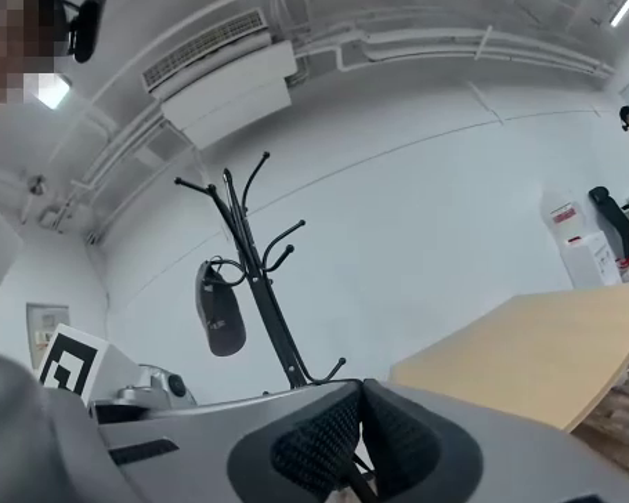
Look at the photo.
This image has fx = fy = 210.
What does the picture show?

A wide-angle view from a gripper looks up at a black stand with hooks against a white wall.

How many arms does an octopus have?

Eight

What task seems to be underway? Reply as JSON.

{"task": "unclear", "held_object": null}

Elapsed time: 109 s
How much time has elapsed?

109 seconds

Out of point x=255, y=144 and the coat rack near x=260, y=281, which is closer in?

The coat rack near x=260, y=281

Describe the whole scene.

A black coat stand with a dark item hanging from it stands in front of a white wall, with pipes and a white unit overhead. A light tan board or tabletop is on the right, and a white block with a black-and-white marker is on the left. The gripper's dark textured fingers are at the bottom.

